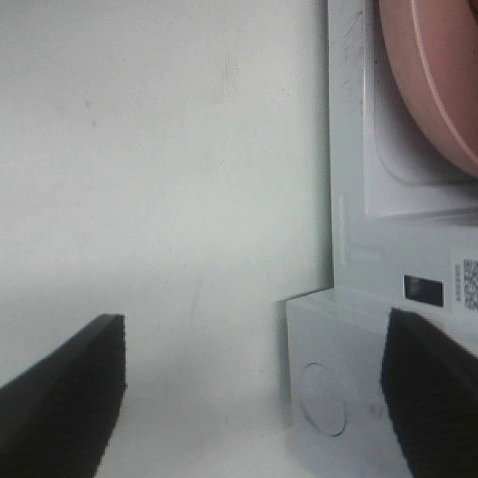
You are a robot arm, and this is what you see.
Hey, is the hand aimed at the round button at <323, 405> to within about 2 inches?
no
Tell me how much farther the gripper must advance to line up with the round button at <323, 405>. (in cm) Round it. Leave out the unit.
10
